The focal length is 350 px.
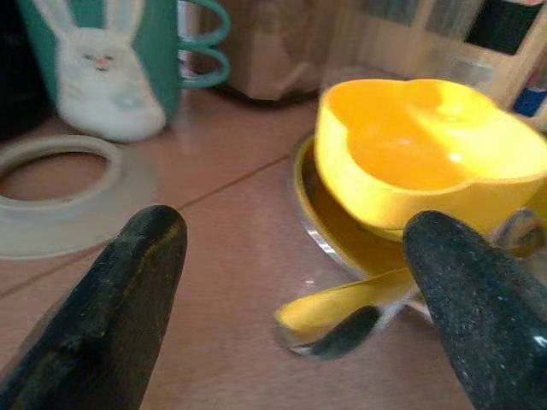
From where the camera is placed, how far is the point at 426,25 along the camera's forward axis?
0.852 ft

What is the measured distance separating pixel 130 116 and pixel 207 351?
14.6 cm

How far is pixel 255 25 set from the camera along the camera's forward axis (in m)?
0.237

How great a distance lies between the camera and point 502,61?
0.260 meters

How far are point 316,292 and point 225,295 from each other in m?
0.041

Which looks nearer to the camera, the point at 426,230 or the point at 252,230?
the point at 426,230

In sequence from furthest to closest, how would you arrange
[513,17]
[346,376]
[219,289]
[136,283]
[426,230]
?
[513,17], [219,289], [346,376], [426,230], [136,283]

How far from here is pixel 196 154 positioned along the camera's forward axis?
0.224 metres

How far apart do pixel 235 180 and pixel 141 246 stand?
0.138 metres

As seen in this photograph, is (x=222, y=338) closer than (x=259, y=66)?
Yes

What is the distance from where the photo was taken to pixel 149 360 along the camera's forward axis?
7.3cm

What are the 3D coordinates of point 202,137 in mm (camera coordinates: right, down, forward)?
(-52, -48, 241)

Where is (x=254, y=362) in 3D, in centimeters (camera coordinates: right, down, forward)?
(-0.8, 5.9, 12.8)

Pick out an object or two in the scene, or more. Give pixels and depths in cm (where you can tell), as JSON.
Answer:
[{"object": "pale ring", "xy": [60, 192]}, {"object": "yellow-handled utensil", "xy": [342, 308], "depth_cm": 12.8}]

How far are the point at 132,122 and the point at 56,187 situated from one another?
5.7cm

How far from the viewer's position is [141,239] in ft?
0.246

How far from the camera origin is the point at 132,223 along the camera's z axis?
0.084 m

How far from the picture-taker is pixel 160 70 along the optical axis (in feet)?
0.655
